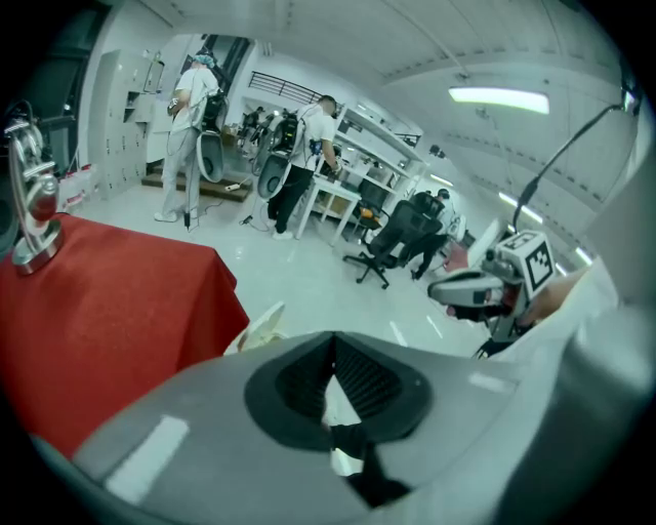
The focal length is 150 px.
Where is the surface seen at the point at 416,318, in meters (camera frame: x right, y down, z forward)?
(1.059, 0.763, 1.665)

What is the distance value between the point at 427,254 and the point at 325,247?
1719 millimetres

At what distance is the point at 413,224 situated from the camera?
127.7cm

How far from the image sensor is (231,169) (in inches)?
97.07

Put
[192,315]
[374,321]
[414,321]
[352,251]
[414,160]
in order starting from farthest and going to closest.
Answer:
1. [414,160]
2. [352,251]
3. [414,321]
4. [374,321]
5. [192,315]

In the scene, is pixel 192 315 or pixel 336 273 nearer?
pixel 192 315

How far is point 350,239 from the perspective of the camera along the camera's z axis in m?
2.62

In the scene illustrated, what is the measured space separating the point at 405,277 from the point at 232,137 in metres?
7.28

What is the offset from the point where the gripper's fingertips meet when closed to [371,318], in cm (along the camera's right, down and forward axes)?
(39.0, 54.3, 127.8)

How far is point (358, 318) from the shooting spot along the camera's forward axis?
1326 mm

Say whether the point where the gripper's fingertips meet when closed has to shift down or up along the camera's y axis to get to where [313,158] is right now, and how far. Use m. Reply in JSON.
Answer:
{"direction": "up", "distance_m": 1.043}

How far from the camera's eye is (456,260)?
2673mm

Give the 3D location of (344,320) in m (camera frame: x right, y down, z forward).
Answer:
(0.128, 0.549, 1.251)

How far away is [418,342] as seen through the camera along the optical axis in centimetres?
135.3

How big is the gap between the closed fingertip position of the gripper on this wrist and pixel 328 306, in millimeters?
1256

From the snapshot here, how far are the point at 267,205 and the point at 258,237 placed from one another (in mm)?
951

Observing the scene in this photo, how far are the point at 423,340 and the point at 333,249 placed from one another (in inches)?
61.78

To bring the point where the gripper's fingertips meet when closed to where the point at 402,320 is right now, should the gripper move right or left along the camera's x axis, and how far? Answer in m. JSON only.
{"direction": "right", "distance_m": 0.789}

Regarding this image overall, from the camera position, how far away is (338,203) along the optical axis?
2.75 metres

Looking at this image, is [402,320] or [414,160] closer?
[402,320]

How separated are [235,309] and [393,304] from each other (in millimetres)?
1729

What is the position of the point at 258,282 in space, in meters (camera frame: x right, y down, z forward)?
(-0.583, 0.218, 1.192)

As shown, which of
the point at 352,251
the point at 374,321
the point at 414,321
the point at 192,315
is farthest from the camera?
the point at 352,251

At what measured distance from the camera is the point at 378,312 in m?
1.50

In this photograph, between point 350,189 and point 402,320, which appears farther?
point 350,189

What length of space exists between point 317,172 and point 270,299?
1841 mm

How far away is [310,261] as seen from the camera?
168.1 cm
